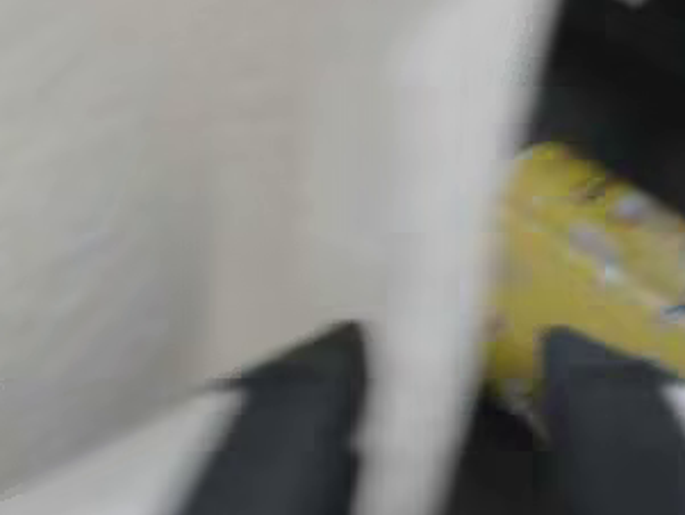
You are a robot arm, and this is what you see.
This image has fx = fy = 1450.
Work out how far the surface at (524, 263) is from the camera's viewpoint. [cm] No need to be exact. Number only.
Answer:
38
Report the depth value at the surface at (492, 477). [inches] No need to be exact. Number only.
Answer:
15
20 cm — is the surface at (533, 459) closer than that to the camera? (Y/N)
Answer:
N
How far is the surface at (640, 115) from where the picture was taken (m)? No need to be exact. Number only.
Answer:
0.51
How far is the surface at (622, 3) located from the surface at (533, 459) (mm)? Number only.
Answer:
230
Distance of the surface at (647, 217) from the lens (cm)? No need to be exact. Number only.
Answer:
39
